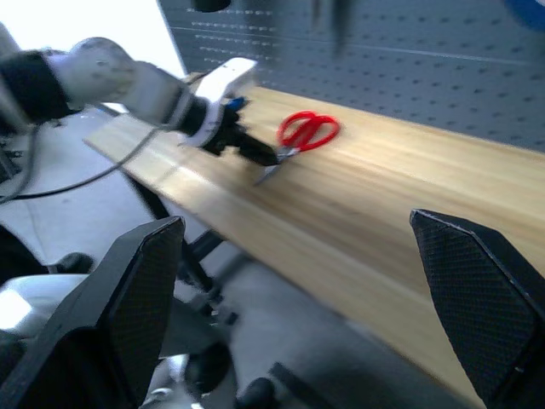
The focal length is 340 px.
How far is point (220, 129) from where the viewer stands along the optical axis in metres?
0.43

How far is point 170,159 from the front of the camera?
1.789ft

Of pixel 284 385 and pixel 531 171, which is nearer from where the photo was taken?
pixel 531 171

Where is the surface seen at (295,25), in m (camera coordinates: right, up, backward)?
(0.047, 0.292, -0.538)

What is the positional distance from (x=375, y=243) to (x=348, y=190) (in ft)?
0.28

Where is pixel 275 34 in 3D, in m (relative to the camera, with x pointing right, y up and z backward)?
(0.014, 0.299, -0.580)

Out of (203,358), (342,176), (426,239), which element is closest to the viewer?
(426,239)

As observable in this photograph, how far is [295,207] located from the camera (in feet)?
1.33

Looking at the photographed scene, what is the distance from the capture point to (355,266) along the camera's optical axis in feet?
1.08

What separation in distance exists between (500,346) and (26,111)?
37.4cm

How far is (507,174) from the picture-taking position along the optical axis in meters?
0.36

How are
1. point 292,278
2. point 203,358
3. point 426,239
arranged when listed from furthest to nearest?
point 203,358
point 292,278
point 426,239

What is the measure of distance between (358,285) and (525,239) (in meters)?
0.16

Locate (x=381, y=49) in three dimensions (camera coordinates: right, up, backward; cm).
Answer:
(16.1, 21.9, -46.6)

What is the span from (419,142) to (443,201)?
0.344 ft

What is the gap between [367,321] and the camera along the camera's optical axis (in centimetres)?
29.1

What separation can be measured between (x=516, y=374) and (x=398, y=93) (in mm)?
496

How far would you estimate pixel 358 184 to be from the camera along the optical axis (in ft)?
1.33

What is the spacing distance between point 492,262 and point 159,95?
364 mm

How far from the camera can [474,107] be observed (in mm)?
427

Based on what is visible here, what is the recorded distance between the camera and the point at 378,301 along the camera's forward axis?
0.30m

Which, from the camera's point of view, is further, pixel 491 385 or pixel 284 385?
pixel 284 385

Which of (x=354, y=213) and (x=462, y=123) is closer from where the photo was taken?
(x=354, y=213)
